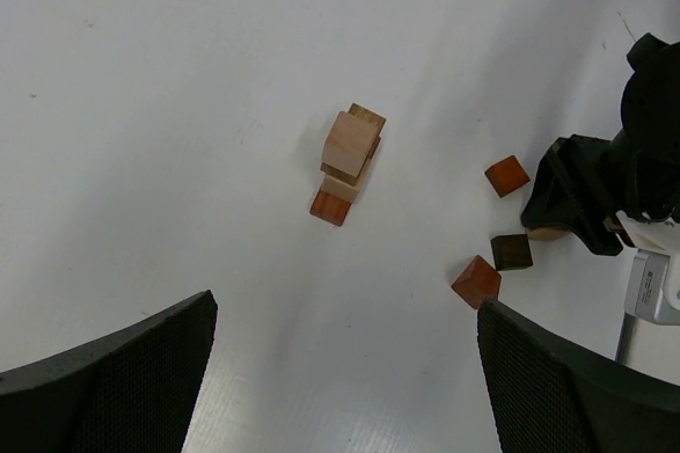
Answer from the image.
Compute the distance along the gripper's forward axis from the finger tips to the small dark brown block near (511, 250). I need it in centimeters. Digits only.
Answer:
17.6
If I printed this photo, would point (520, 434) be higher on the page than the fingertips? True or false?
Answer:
False
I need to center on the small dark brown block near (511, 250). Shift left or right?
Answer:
right
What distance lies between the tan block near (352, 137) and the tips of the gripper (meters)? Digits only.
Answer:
0.192
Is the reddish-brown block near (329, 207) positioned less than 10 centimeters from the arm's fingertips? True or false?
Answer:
False
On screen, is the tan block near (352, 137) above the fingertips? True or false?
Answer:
True
